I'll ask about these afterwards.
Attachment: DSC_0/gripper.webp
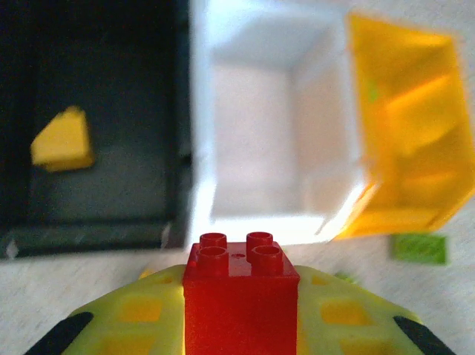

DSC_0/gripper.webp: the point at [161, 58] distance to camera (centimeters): 25
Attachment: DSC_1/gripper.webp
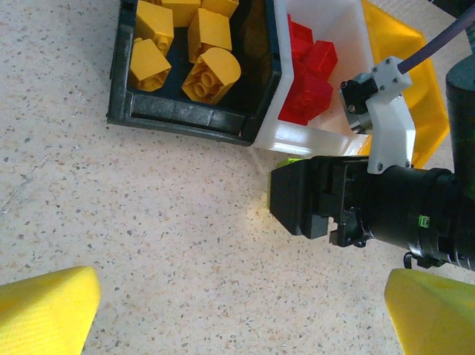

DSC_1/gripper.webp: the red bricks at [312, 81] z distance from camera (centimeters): 26
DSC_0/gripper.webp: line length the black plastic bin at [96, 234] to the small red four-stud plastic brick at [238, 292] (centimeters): 14
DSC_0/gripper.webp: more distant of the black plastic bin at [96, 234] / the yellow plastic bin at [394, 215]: yellow plastic bin
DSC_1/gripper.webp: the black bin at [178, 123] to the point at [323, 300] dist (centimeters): 21
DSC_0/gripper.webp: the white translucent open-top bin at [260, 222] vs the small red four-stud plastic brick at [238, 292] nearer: small red four-stud plastic brick
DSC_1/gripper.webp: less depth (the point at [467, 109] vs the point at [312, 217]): point at [467, 109]
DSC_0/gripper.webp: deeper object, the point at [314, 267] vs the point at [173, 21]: point at [314, 267]
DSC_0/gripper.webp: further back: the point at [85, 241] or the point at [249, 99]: point at [249, 99]
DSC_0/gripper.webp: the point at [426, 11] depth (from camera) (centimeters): 37
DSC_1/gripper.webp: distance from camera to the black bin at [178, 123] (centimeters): 22
